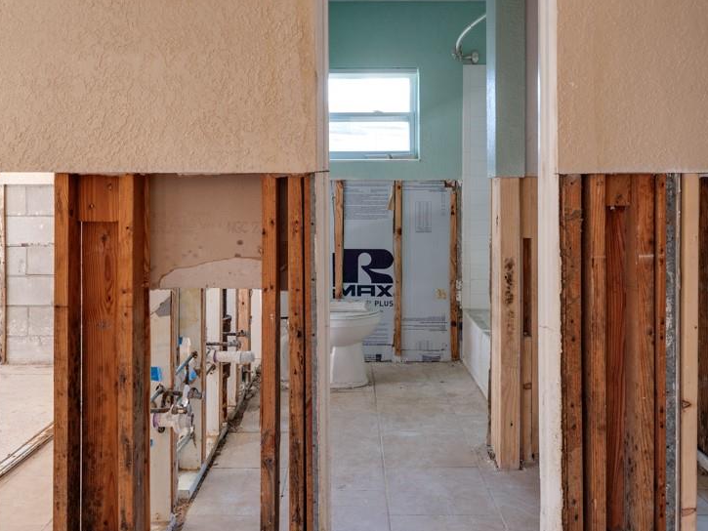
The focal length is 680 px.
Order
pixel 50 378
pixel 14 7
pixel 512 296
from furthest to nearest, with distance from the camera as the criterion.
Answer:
pixel 50 378 → pixel 512 296 → pixel 14 7

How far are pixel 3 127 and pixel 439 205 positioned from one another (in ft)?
11.2

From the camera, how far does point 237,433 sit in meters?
3.64

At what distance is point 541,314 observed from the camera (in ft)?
7.09

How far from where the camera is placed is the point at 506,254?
326cm

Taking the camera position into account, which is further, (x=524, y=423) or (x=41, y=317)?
(x=41, y=317)

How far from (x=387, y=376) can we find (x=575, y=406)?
105 inches

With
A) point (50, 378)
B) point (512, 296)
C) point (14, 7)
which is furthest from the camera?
point (50, 378)

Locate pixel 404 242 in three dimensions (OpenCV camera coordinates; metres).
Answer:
(0.37, -0.19, 4.97)

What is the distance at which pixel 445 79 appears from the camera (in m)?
5.20

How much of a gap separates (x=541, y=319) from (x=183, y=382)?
153cm

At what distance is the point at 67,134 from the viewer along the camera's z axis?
1.99 m

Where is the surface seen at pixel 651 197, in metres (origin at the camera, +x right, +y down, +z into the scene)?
(0.91, -0.21, 2.07)

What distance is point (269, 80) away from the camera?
6.47 feet

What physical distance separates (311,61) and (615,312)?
121 centimetres

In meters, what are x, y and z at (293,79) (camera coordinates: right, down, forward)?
(-0.18, -0.56, 1.97)

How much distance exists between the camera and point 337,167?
208 inches

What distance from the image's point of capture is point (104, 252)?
7.01 ft

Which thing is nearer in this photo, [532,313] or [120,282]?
[120,282]

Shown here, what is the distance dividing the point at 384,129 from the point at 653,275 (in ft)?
11.5

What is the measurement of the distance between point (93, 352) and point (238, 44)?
3.47 feet

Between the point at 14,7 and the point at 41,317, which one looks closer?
the point at 14,7

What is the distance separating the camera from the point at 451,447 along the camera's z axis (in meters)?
3.46
